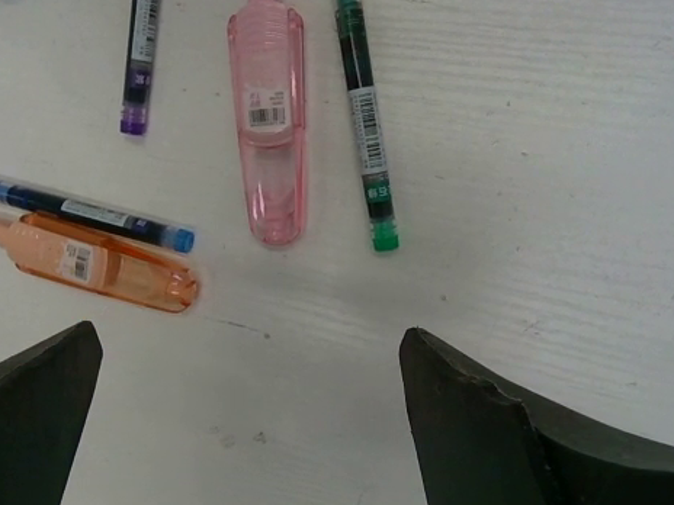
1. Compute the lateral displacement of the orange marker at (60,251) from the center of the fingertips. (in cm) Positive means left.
+8
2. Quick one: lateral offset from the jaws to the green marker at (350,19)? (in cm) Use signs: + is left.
-3
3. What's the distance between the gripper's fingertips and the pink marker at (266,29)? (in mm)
114
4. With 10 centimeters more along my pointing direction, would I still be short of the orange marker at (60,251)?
no
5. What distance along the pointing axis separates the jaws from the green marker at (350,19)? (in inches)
4
